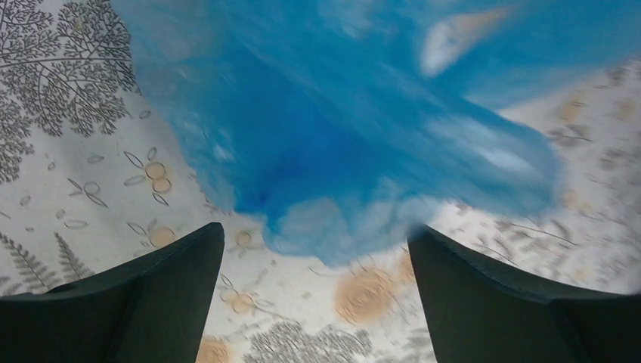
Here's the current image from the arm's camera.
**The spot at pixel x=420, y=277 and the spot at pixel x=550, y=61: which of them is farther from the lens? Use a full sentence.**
Looking at the spot at pixel x=420, y=277 and the spot at pixel x=550, y=61, the one further back is the spot at pixel x=550, y=61.

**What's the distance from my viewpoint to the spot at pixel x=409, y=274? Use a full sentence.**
The photo places the spot at pixel x=409, y=274 at a depth of 21.4 cm.

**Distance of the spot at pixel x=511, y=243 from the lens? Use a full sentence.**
The spot at pixel x=511, y=243 lies at roughly 22.6 cm from the camera.

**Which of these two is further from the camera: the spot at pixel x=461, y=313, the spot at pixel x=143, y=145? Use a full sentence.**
Of the spot at pixel x=461, y=313 and the spot at pixel x=143, y=145, the one sitting further away is the spot at pixel x=143, y=145.

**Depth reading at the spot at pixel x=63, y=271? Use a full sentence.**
Seen from the camera, the spot at pixel x=63, y=271 lies at a depth of 16.7 cm.

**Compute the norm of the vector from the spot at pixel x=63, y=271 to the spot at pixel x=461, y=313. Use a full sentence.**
The straight-line distance between the spot at pixel x=63, y=271 and the spot at pixel x=461, y=313 is 19.0 cm.

